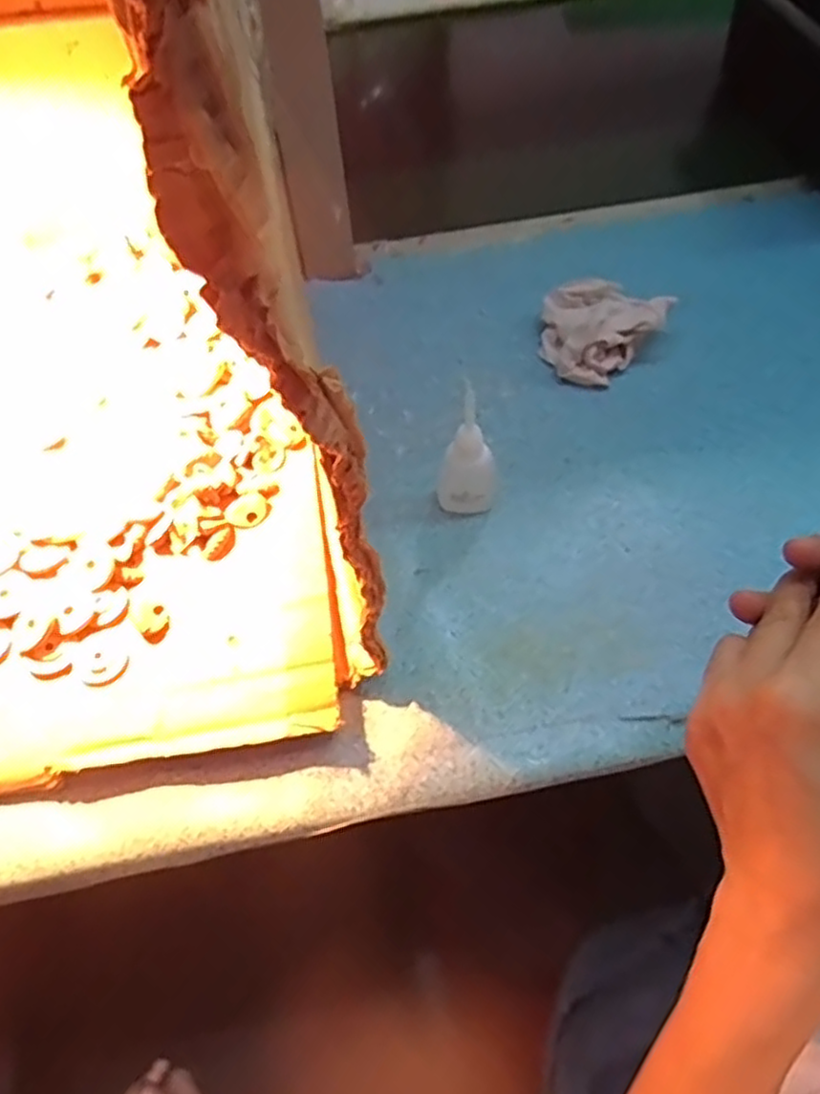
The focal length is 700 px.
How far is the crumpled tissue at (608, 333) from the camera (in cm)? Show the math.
Endpoints: (543, 301), (677, 301)
True size ≈ 9.1 cm
Size in pixels = 677 − 543 = 134 px
Distance = focal length × true size ÷ size in pixels = 700 × 9.1 ÷ 134 = 47.5 cm
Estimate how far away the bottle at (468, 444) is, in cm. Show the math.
Endpoints: (470, 382), (441, 509)
True size ≈ 7.4 cm
Size in pixels = √((470 − 441)² + (509 − 382)²) = 130 px
Distance = focal length × true size ÷ size in pixels = 700 × 7.4 ÷ 130 = 39.8 cm
